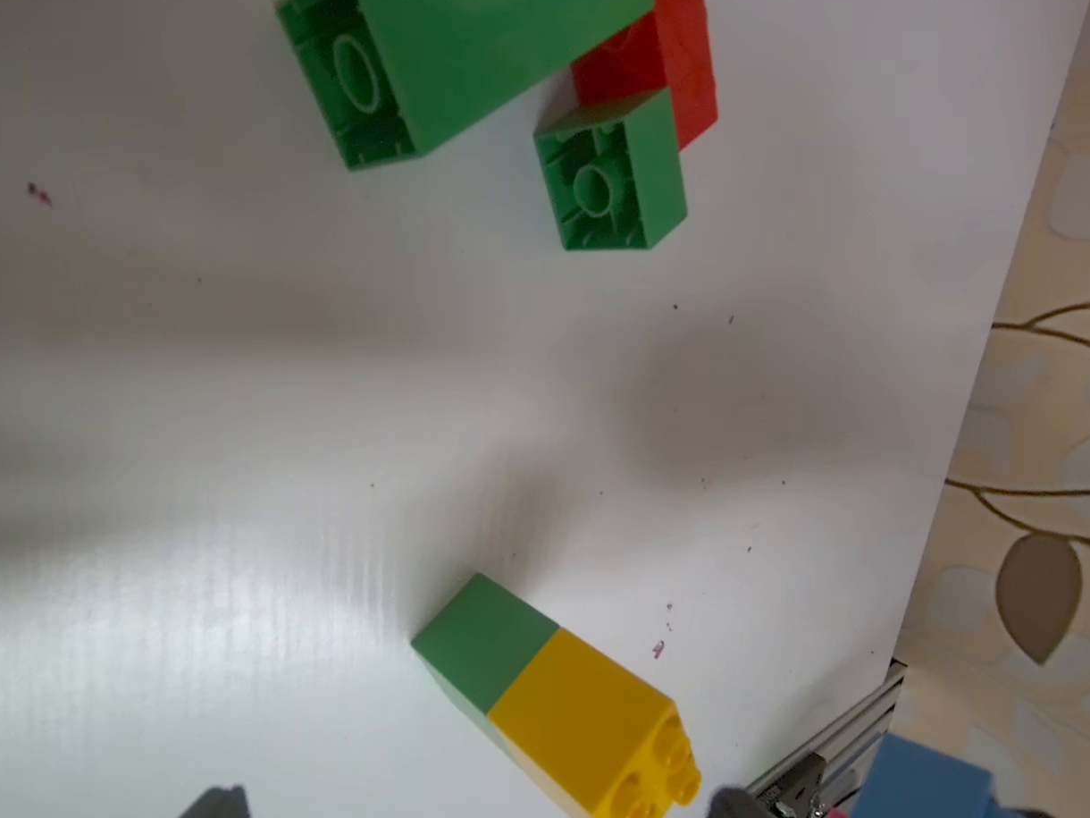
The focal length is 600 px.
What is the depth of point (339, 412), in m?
0.150
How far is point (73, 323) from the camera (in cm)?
11.2
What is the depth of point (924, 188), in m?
0.333
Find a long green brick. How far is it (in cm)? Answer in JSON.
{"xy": [423, 32], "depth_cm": 10.8}
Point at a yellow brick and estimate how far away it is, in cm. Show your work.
Position in the image: (591, 729)
Opposite edges: (554, 796), (657, 690)
Span in pixels = sqrt((657 - 554)^2 + (796 - 690)^2) = 148 px
Physical span: about 3.4 cm
Depth = focal length * physical span / span in pixels = 600 * 3.4 / 148 = 13.8 cm
